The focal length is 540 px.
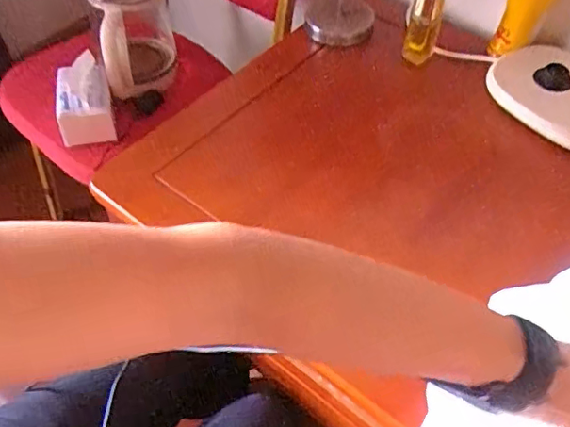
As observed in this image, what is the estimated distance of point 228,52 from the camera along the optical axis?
144.0cm

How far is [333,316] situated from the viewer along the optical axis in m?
0.31

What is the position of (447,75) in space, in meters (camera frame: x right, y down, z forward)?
(0.250, -0.208, 0.878)

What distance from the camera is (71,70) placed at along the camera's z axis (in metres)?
0.92

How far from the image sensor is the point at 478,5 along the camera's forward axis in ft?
3.47

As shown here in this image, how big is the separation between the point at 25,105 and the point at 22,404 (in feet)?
1.92

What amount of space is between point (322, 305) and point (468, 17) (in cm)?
93.6

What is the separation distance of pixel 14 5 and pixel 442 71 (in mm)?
819

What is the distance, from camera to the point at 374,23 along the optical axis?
997 mm

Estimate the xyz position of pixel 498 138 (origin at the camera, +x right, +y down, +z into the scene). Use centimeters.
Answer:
(30.7, -10.4, 80.8)

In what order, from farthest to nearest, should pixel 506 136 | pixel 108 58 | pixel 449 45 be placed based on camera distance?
pixel 108 58, pixel 449 45, pixel 506 136

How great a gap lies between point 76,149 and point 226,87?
0.29 m

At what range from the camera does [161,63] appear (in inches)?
43.24

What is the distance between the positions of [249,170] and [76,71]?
0.34m

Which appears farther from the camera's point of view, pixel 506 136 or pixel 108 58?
pixel 108 58

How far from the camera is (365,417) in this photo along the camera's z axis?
1.985ft

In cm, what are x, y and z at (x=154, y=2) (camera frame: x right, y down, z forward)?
(-21.8, -34.4, 93.7)

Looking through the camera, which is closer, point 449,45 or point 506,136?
point 506,136

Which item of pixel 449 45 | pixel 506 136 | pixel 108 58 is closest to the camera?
pixel 506 136

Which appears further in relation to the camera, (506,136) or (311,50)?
(311,50)

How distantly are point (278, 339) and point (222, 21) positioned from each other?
3.671 ft

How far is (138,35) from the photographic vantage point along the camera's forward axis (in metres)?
1.02

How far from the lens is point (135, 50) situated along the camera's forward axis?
1.06 m
